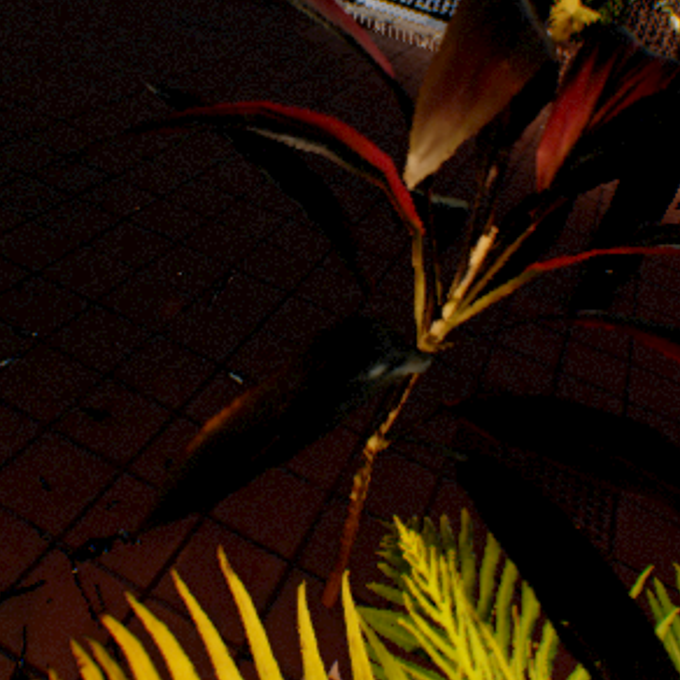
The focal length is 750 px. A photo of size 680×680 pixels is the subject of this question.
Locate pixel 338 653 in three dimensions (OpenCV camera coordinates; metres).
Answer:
(-0.01, 0.78, 2.07)

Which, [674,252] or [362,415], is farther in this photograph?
[362,415]

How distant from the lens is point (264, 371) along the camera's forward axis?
2817 millimetres

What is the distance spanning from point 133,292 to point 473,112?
268 centimetres

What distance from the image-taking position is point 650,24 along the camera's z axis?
7.64 metres

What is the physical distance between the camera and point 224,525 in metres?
2.27

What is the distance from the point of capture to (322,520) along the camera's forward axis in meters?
2.37

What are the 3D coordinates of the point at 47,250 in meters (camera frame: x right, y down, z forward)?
(-1.23, -0.39, 3.06)

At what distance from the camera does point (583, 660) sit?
64cm

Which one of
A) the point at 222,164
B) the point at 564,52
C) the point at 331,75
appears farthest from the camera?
the point at 564,52

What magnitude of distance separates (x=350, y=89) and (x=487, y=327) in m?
2.87

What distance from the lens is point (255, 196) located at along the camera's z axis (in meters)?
3.84

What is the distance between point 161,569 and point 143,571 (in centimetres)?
5

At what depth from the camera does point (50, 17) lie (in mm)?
5249

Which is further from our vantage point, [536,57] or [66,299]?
[66,299]

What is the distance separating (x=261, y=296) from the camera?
3.17m

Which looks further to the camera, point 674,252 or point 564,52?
point 564,52

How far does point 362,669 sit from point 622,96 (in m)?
0.67

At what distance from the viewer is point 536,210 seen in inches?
27.9

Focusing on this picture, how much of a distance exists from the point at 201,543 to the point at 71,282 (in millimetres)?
1276

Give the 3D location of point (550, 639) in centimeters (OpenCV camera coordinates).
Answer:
(27, 37, 104)

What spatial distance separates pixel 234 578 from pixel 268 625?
122cm

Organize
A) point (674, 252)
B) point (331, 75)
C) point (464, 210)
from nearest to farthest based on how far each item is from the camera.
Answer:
point (674, 252), point (464, 210), point (331, 75)
